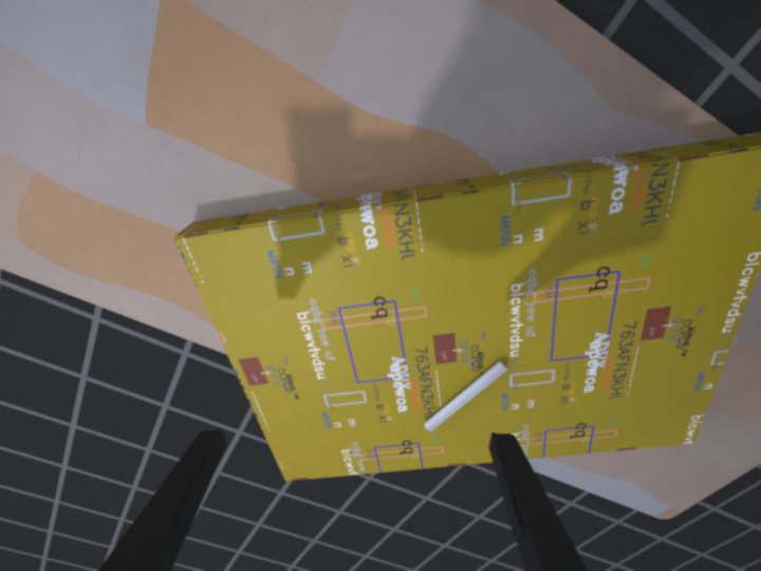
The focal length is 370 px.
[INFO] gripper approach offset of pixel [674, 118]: 3 in
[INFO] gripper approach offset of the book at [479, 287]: 2 in
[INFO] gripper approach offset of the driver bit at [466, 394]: 2 in
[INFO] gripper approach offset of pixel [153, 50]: 3 in
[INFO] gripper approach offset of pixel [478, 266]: 2 in
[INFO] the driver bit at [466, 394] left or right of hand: right
